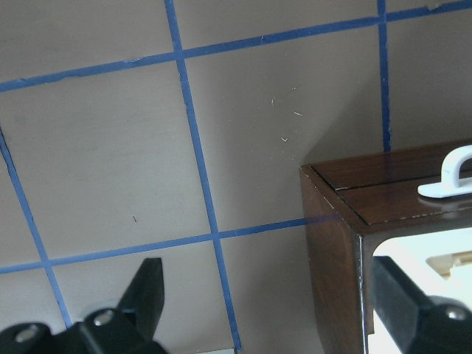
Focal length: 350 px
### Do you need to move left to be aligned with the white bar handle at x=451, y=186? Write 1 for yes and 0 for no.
0

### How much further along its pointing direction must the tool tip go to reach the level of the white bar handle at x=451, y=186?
12.2 centimetres

